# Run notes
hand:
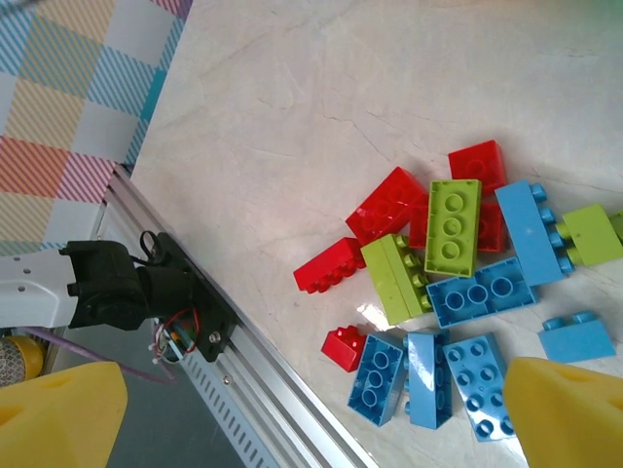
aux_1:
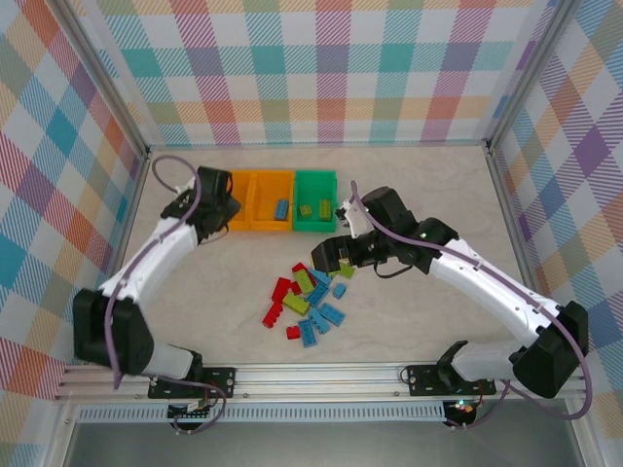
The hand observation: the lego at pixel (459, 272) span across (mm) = 34
